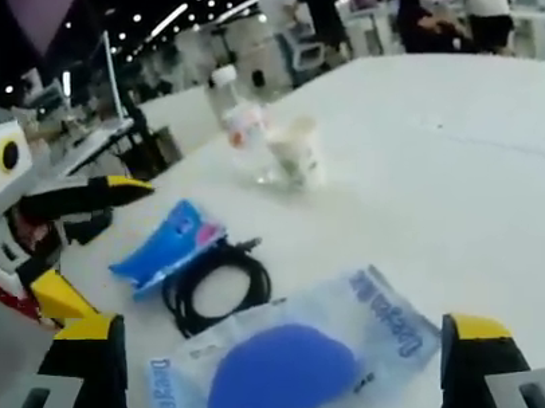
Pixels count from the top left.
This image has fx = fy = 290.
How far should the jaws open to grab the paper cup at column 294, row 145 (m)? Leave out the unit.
0.057
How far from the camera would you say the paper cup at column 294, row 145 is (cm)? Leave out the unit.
32.7
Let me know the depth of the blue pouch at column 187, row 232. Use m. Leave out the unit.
0.322
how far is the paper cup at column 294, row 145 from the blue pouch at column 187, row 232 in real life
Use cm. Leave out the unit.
16.2
